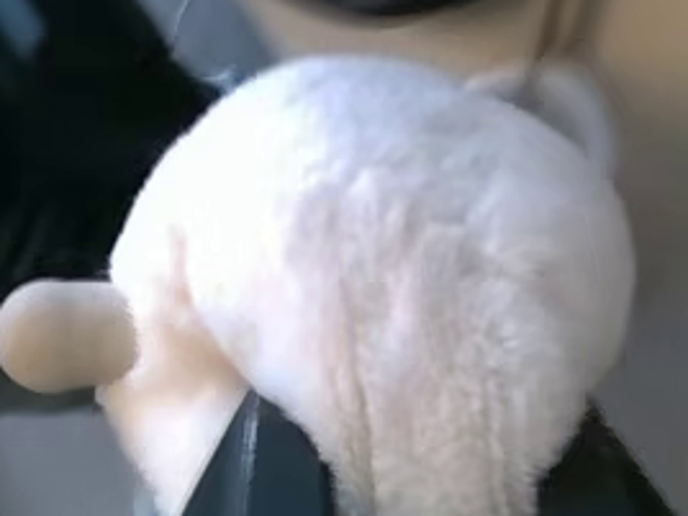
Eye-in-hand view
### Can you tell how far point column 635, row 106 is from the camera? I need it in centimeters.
The camera is 14.6 centimeters from point column 635, row 106.

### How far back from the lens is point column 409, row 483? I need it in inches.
3.7 inches or so.

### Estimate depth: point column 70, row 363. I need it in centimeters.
Maybe 11.8 centimeters.

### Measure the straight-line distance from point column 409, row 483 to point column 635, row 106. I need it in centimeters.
Close to 7.6 centimeters.

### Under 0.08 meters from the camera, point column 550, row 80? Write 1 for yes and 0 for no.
0

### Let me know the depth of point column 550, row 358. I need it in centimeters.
It's about 10.0 centimeters away.

